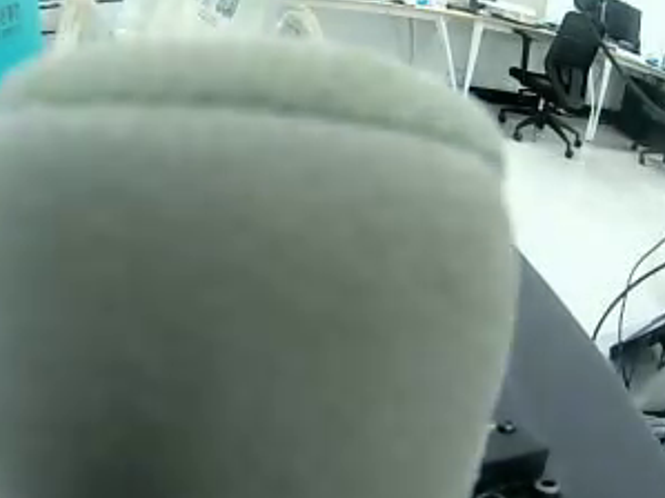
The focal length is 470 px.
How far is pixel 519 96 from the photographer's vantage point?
3.344m

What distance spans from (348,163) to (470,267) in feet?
0.059

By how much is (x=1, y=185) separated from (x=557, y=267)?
190.4 cm

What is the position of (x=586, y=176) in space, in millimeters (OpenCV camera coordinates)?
(1630, -419, 2623)

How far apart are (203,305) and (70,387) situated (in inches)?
0.64

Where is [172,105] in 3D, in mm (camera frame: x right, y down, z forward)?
(-15, -14, 43)

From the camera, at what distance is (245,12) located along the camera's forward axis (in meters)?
0.139

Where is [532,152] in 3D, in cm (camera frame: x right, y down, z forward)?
(132.1, -58.9, 279.3)

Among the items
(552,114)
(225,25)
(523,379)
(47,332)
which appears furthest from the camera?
(552,114)

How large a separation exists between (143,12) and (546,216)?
219.5 cm

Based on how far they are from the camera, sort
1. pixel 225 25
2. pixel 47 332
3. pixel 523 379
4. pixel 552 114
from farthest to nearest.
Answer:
1. pixel 552 114
2. pixel 523 379
3. pixel 225 25
4. pixel 47 332

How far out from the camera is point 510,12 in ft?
9.403

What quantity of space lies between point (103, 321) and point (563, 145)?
11.686ft

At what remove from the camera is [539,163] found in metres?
2.632

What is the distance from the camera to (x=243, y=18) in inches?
5.52

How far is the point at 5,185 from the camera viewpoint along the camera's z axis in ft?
0.123

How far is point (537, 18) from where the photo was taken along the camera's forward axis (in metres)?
3.079

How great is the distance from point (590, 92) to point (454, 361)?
365.9 centimetres

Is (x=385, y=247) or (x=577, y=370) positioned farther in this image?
(x=577, y=370)

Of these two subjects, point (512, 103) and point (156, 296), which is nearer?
point (156, 296)

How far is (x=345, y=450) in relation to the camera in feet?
0.151

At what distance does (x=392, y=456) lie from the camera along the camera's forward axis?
0.158ft

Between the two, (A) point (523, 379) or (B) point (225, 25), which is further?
(A) point (523, 379)
